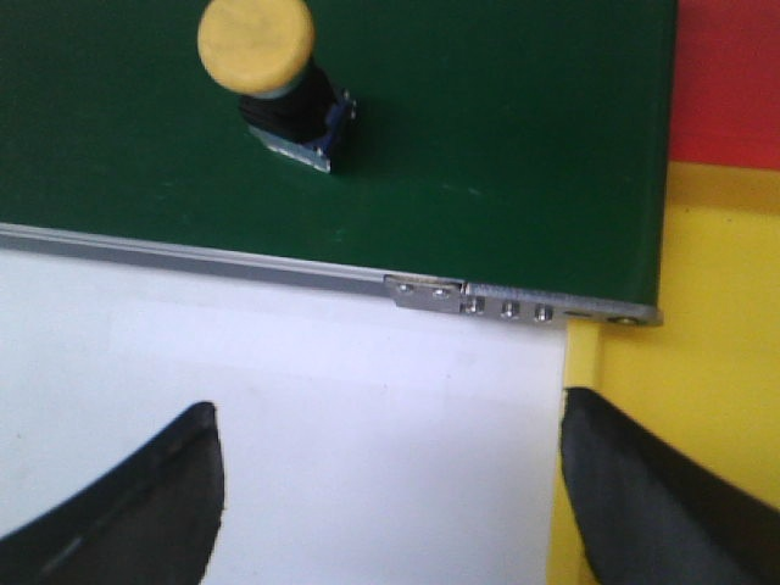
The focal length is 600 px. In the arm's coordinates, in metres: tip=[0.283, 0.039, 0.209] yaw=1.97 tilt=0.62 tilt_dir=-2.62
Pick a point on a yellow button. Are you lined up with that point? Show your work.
Yellow button: pixel (256, 43)
Spot straight below the gripper: (435, 439)
Gap right in the picture ≈ -0.046 m
Gap up in the picture ≈ 0.123 m
Picture right, in the arm's axes = (cos(yaw), sin(yaw)) = (cos(1.97), sin(1.97)) = (-0.389, 0.921)
Picture up, in the arm's axes = (-sin(yaw), cos(yaw)) = (-0.921, -0.389)
Move = gap right × picture right + gap up × picture up = -0.046 × (-0.389, 0.921) + 0.123 × (-0.921, -0.389) = (-0.095, -0.090) m
Target = tip + move = (0.283, 0.039) + (-0.095, -0.090) = (0.188, -0.051) m
Length of the move = √((-0.095)² + (-0.090)²) = 0.131 m
Lined up (within 0.02 m)? 0.131 ≥ 0.02, so no
